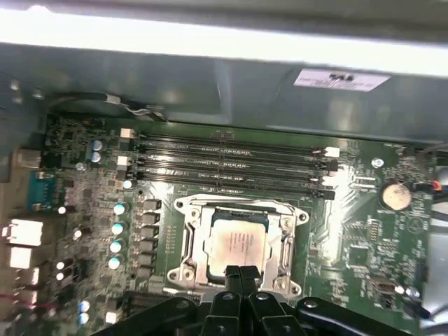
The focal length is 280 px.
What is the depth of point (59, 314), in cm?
22.1
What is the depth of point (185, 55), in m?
0.067
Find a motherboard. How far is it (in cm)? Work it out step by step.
Position in the image: (156, 204)
Endpoints: (57, 225), (428, 225)
Apparent span = 428 - 57 = 371 px
Actual span ~ 28.7 cm
Depth = focal length * actual span / apparent span = 280 * 28.7 / 371 = 21.7 cm
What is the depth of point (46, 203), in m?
0.219
